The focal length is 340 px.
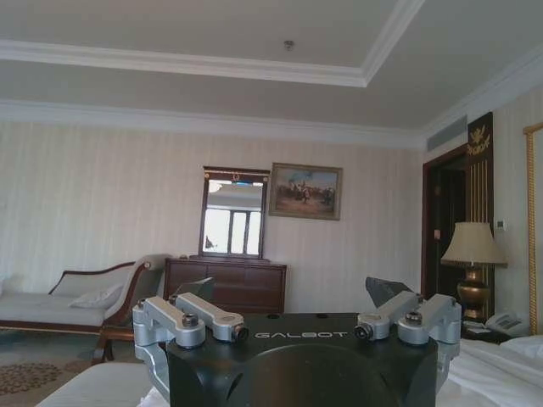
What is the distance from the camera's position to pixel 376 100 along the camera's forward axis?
3.183 metres

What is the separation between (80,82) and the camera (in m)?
3.130

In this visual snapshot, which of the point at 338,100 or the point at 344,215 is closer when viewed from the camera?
the point at 338,100

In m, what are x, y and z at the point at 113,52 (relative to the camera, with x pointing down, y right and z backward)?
(-1.301, -1.342, -2.794)

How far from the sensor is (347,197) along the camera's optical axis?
3.795 metres

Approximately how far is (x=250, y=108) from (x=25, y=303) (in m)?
2.805

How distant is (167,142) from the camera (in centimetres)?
376.6

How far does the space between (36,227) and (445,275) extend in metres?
4.442

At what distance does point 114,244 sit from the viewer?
361.4cm

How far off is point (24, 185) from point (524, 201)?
467.4 centimetres

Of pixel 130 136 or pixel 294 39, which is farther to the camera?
pixel 130 136

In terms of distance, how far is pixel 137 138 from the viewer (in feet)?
12.312

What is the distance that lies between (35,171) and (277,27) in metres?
3.068

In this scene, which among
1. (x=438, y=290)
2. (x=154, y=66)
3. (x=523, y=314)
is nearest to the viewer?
(x=523, y=314)

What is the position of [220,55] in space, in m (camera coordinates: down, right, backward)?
(-1.267, -0.438, -2.776)

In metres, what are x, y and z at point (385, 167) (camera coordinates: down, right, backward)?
(-0.461, 1.302, -3.850)

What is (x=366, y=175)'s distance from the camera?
12.570 ft

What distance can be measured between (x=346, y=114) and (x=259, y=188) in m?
1.230

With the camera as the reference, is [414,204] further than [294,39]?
Yes

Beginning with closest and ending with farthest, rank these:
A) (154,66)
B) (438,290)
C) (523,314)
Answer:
1. (523,314)
2. (154,66)
3. (438,290)

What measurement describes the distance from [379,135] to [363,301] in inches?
74.97

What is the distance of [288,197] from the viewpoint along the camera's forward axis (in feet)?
12.332

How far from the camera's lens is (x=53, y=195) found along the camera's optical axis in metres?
3.635
